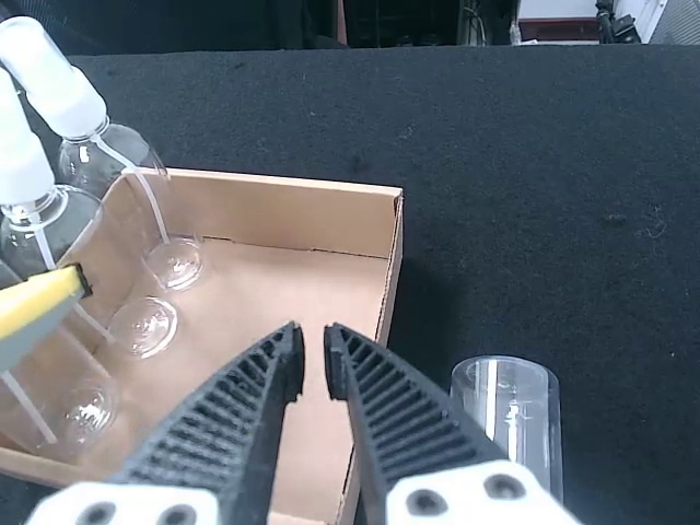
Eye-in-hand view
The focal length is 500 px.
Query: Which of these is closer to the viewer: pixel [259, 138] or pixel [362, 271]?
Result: pixel [362, 271]
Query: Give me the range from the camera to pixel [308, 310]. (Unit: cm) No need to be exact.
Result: 26
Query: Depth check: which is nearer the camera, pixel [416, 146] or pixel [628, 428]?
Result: pixel [628, 428]
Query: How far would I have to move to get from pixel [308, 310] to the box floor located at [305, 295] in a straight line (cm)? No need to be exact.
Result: 1
